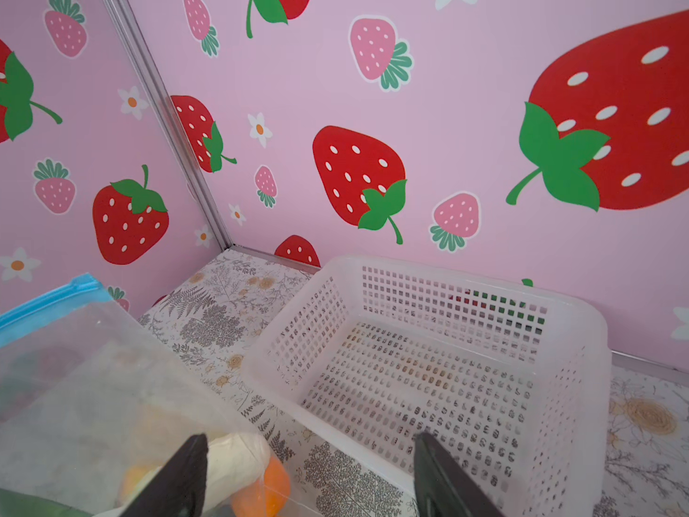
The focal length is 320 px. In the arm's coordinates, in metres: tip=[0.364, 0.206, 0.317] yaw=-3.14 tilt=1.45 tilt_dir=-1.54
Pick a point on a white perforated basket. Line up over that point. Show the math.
White perforated basket: pixel (398, 350)
Where the gripper would land: below the picture
Gap right in the picture ≈ 0.074 m
Gap up in the picture ≈ 0.289 m
Picture right, in the arm's axes = (cos(yaw), sin(yaw)) = (cos(-3.14), sin(-3.14)) = (-1.000, -0.002)
Picture up, in the arm's axes = (-sin(yaw), cos(yaw)) = (0.002, -1.000)
Move = gap right * picture right + gap up * picture up = 0.074 * (-1.000, -0.002) + 0.289 * (0.002, -1.000) = (-0.073, -0.289) m
Target = tip + move = (0.364, 0.206) + (-0.073, -0.289) = (0.291, -0.083) m
Distance to move = sqrt((-0.073)^2 + (-0.289)^2) = 0.298 m
Lined up before moving (within 0.02 m)? 0.298 >= 0.02, so no
